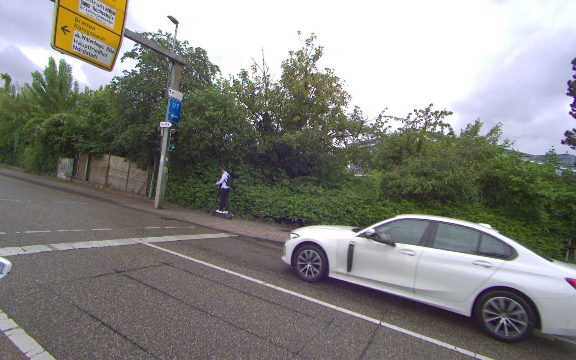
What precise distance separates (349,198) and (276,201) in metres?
3.04

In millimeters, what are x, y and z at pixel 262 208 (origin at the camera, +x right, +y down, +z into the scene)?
(-1119, 830, 12578)

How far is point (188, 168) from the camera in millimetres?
13566

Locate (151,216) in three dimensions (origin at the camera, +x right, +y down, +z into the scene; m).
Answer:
(-5.05, 1.00, 10.86)

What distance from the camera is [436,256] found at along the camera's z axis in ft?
14.3

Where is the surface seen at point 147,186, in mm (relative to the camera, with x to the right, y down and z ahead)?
(-7452, -74, 15519)

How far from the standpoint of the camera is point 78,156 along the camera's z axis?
759 inches

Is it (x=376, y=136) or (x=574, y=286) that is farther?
(x=376, y=136)

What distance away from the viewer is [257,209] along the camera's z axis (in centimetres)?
1259

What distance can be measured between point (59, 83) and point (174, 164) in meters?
15.3

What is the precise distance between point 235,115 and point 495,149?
12.6 metres

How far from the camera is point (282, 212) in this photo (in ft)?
40.0

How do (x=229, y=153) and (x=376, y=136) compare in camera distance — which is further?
(x=376, y=136)

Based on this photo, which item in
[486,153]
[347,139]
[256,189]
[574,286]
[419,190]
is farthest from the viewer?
[347,139]

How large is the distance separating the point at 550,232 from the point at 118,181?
20.7 m

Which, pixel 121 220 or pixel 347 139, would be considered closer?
pixel 121 220

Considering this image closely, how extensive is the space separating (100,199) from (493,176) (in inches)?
671

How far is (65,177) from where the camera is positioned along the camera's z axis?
18772mm

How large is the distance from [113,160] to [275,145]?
9954 millimetres

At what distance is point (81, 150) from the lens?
17.4m

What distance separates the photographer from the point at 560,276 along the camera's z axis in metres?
3.72

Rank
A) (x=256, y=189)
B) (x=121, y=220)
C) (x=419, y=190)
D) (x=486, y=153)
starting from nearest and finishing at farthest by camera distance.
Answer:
(x=121, y=220), (x=419, y=190), (x=256, y=189), (x=486, y=153)

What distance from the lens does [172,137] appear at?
40.3ft
